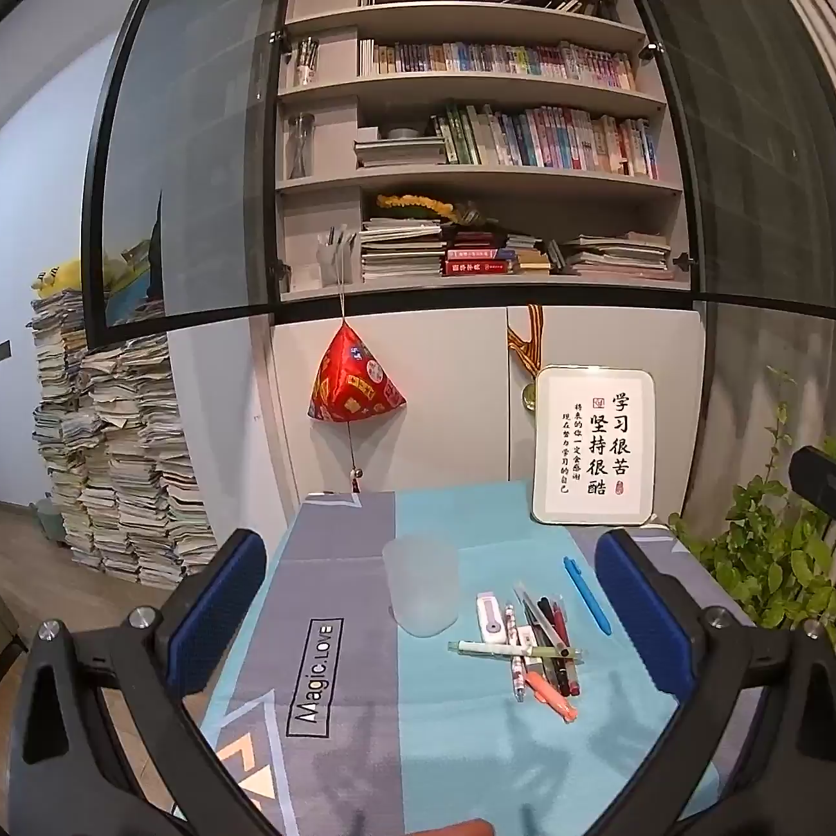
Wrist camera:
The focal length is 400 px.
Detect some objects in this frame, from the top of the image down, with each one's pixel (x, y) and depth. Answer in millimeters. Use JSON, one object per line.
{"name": "book", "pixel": [458, 134], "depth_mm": 818}
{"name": "book", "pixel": [500, 143], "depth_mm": 829}
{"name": "book", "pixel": [487, 151], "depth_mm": 835}
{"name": "stack of papers", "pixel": [391, 249], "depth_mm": 826}
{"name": "book", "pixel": [475, 253], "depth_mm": 796}
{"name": "book", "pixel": [476, 267], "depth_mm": 805}
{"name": "stack of papers", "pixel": [146, 360], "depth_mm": 821}
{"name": "frosted plastic cup", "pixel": [422, 572], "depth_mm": 354}
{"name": "orange marker", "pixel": [541, 686], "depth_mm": 290}

